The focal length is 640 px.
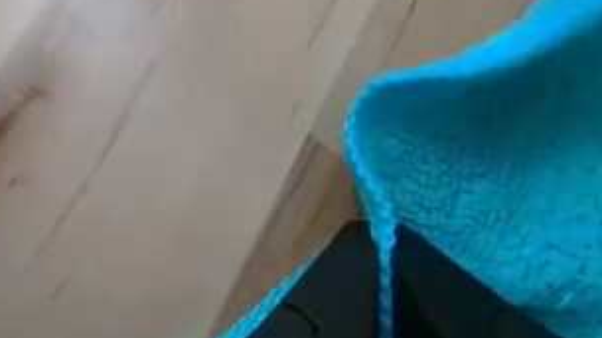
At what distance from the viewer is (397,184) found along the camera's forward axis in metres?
0.110

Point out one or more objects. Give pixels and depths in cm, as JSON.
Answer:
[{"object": "teal towel", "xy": [379, 242], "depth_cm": 9.6}]

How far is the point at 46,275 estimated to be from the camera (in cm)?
8.1

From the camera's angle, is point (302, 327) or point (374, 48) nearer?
point (302, 327)

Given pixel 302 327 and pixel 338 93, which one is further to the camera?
pixel 338 93

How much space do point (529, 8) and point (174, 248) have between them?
0.285 feet

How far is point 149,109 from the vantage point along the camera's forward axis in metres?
0.087

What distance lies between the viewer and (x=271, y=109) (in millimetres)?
97

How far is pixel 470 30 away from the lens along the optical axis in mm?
119

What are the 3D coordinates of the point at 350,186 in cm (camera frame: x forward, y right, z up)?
(10.5, 0.8, -0.3)

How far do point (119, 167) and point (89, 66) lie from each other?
0.044 feet

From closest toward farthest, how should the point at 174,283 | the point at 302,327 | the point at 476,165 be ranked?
the point at 302,327 → the point at 174,283 → the point at 476,165

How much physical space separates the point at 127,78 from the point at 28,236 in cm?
2.3

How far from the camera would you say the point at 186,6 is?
0.089m

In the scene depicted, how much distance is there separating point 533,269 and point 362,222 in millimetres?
40

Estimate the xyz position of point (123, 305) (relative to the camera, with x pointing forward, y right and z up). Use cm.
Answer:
(8.6, -2.3, -1.8)

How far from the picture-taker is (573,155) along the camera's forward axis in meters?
0.131

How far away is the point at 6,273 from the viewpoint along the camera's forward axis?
78 millimetres
